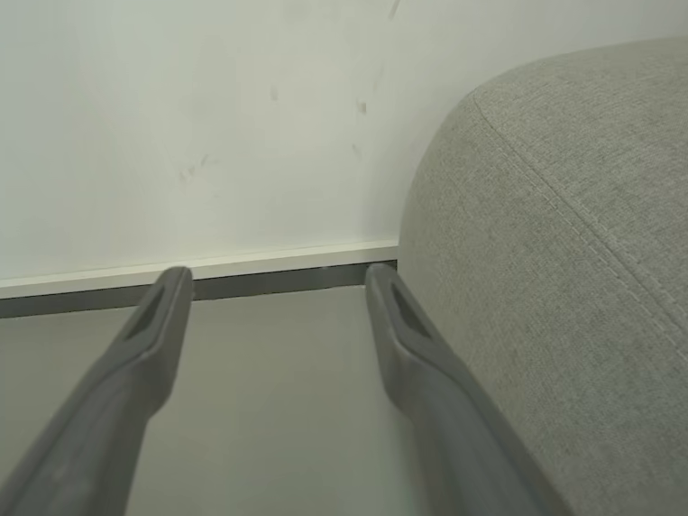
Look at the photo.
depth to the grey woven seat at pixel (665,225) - 17 centimeters
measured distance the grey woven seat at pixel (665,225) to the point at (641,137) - 6 centimeters
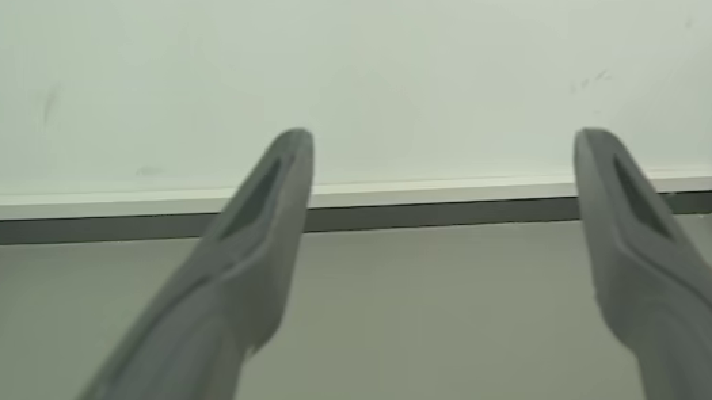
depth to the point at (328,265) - 79 centimeters
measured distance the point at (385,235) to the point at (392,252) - 3 centimeters
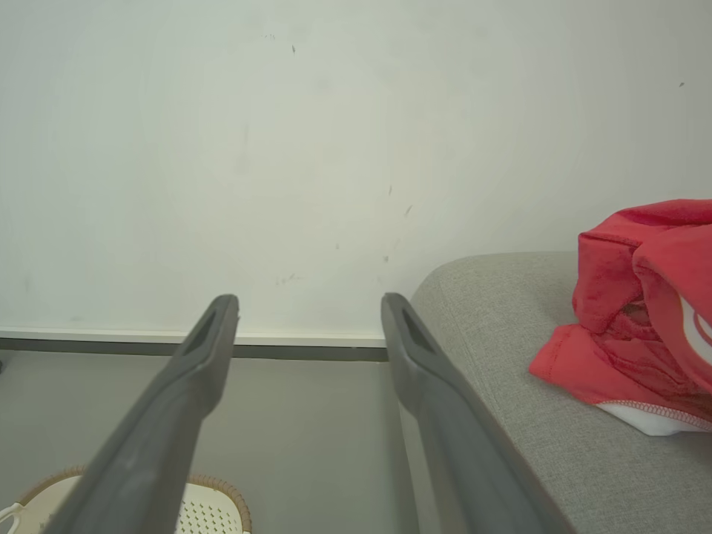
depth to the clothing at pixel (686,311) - 22 centimeters
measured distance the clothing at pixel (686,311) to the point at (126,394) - 85 centimeters
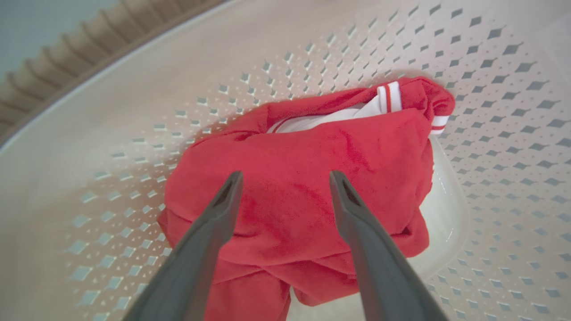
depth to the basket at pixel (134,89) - 9 centimeters
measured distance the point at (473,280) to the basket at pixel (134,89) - 25 centimeters
